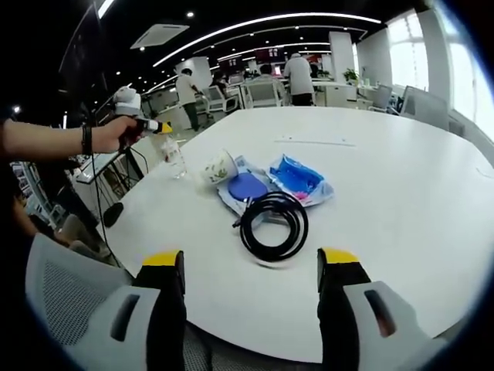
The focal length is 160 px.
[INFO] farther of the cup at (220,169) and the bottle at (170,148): The bottle.
